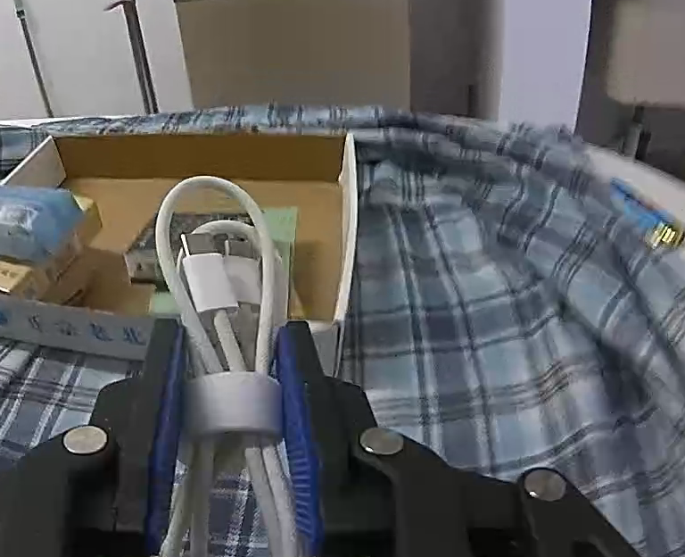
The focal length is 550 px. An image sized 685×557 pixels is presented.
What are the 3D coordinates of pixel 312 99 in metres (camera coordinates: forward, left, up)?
(1.237, 0.063, 0.416)

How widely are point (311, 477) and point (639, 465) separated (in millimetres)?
213

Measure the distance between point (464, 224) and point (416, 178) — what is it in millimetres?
71

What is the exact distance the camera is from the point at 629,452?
8.90 inches

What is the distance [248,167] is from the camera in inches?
15.60

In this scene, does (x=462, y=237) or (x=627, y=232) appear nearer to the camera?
(x=627, y=232)

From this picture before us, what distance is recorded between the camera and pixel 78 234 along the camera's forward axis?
11.55 inches

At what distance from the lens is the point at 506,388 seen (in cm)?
26.3

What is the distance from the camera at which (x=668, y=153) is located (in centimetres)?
188.6

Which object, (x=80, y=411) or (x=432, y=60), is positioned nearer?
(x=80, y=411)

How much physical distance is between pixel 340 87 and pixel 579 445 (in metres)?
1.126

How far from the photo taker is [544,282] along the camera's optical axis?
305 mm

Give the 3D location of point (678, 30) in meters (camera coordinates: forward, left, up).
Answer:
(1.171, -0.952, 0.597)

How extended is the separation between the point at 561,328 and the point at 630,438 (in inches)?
2.88

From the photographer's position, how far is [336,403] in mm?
94

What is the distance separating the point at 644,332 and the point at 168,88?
1.733m

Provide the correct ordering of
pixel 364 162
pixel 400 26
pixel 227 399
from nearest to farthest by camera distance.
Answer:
pixel 227 399
pixel 364 162
pixel 400 26

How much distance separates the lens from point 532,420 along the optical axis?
0.248 metres

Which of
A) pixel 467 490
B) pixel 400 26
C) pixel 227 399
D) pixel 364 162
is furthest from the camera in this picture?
pixel 400 26

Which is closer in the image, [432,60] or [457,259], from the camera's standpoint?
[457,259]

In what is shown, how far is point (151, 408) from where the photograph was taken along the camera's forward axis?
8.4 centimetres

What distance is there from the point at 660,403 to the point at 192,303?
8.34 inches

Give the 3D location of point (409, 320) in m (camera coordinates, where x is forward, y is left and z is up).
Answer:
(0.299, -0.037, -0.023)
